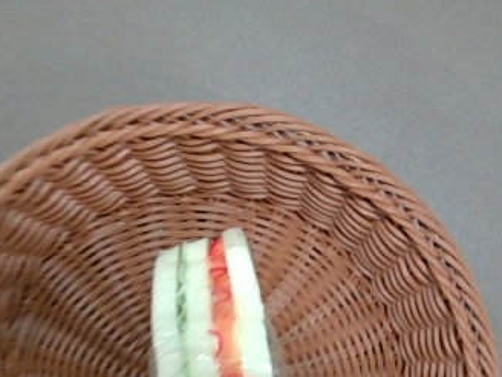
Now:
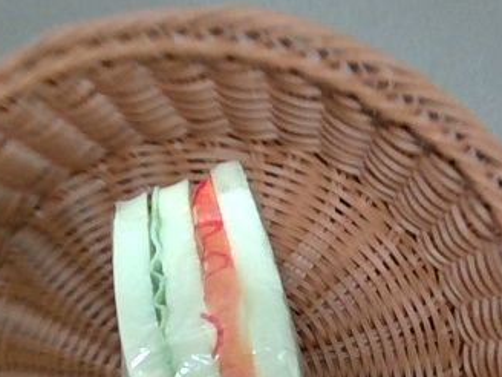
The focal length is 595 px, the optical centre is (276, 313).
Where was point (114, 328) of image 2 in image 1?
[126, 342]
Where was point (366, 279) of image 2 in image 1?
[331, 311]
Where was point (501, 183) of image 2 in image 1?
[435, 244]
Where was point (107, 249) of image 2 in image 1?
[126, 278]
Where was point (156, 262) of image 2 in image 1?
[181, 294]
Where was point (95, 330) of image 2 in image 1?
[110, 344]
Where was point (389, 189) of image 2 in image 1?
[352, 242]
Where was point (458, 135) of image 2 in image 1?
[405, 208]
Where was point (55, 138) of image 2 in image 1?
[92, 190]
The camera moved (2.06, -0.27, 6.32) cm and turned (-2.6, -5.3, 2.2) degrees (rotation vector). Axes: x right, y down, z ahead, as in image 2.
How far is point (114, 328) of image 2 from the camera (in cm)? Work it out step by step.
Match in image 1: (126, 342)
Lens distortion: small
Without the rotation = (126, 342) rotated by (2.6, 5.3, -2.2) degrees = (184, 319)
Shift in x = 184 − 114 = 70 px
Pixels from centre = 184 − 276 = -92 px
Depth = (focal length × move right − pixels from centre × move ahead) / shift = (595 × 2.06 − (-92) × 6.32) / 70 = (1225.7 − (-581.44)) / 70 = 1807.14 / 70 = 25.8 cm
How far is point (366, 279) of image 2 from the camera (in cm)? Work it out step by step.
Match in image 1: (331, 311)
Lens distortion: small
Without the rotation = (331, 311) rotated by (2.6, 5.3, -2.2) degrees = (387, 281)
Shift in x = 387 − 366 = 21 px
Pixels from centre = 387 − 276 = 111 px
Depth = (focal length × move right − pixels from centre × move ahead) / shift = (595 × 2.06 − 111 × 6.32) / 21 = (1225.7 − 701.52) / 21 = 524.18 / 21 = 25.0 cm
